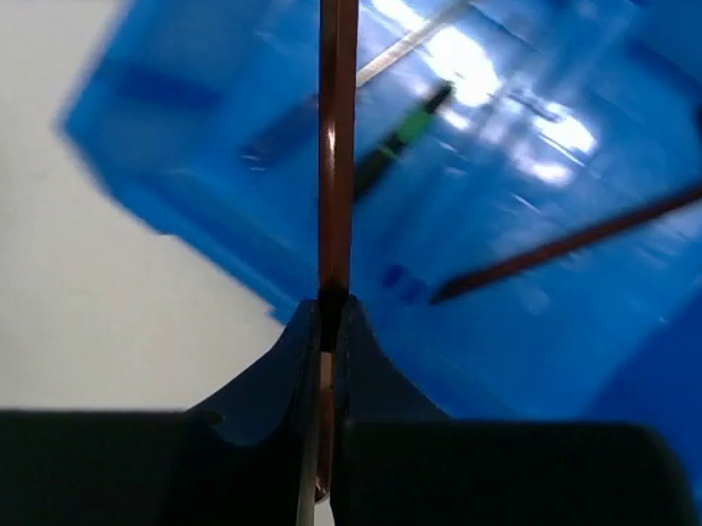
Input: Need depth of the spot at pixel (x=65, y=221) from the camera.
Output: 35.7 centimeters
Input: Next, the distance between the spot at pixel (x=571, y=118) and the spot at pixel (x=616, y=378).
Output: 14.8 centimeters
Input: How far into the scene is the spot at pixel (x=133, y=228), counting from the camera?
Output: 35.1 centimeters
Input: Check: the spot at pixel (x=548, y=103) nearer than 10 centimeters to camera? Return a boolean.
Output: false
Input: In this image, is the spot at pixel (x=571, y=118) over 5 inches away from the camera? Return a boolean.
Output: true
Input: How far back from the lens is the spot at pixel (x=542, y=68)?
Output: 19.8 centimeters
